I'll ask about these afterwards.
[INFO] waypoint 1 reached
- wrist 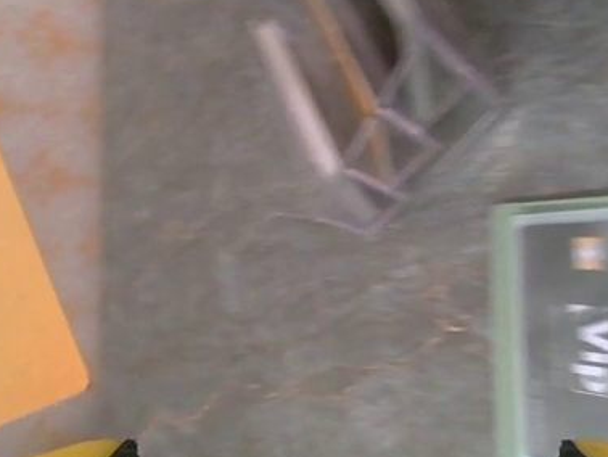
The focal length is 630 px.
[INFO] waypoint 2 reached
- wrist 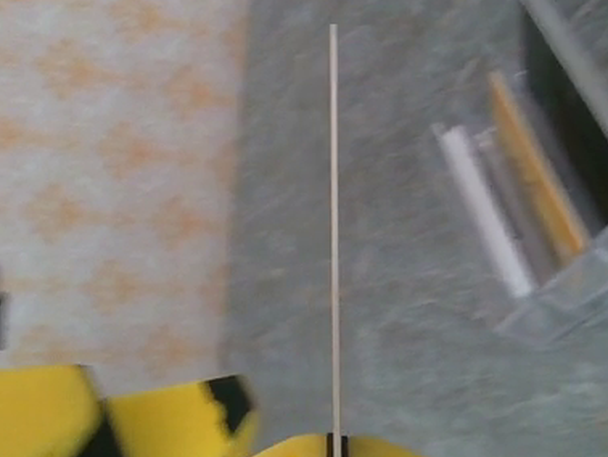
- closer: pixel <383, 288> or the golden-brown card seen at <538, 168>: The golden-brown card seen at <538, 168>.
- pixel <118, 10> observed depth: 65.5 cm.
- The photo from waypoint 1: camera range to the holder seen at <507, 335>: 24.1 cm.
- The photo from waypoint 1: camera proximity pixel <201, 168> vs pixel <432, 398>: Pixel <432, 398>.
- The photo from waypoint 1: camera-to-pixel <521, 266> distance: 23.5 cm.
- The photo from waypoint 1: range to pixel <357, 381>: 31.3 cm.
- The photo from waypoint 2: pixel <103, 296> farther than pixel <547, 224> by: 41.8 cm.
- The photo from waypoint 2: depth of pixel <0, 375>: 14.5 cm.
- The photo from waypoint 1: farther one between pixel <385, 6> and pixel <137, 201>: Pixel <137, 201>.
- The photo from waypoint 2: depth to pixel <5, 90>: 61.0 cm.
